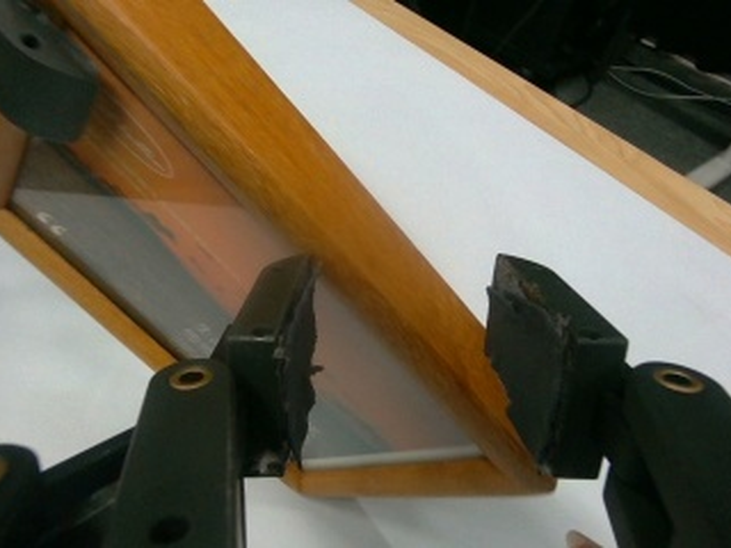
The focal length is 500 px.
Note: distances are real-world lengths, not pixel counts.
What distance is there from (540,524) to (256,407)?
19.0cm

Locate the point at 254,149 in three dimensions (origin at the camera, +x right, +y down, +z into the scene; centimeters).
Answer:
(-1.9, -2.2, 8.6)

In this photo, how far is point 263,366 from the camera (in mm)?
69

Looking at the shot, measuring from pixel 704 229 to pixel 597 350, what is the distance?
38.4 cm

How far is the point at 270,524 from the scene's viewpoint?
0.200 metres

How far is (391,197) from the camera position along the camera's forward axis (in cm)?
33.3

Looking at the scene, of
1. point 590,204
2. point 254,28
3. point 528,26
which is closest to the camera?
point 590,204

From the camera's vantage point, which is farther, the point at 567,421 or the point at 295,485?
the point at 295,485

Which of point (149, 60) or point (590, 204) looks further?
point (590, 204)

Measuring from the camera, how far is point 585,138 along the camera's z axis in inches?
17.24

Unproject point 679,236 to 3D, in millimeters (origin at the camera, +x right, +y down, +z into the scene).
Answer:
(213, -26, 341)

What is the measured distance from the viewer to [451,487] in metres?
0.141

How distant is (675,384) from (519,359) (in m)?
0.025

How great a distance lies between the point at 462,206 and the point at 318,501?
8.17 inches

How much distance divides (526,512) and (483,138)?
0.892 feet

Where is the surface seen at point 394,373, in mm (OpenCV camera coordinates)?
(6, 22, 110)

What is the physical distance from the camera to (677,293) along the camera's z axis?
1.006 feet

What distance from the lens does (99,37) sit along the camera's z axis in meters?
0.084

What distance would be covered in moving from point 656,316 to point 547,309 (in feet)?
0.848

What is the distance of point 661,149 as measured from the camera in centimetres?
158.7

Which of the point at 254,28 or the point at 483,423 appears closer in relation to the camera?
the point at 483,423

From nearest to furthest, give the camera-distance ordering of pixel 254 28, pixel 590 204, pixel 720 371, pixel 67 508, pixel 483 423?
pixel 67 508
pixel 483 423
pixel 720 371
pixel 590 204
pixel 254 28

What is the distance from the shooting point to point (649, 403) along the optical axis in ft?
0.204
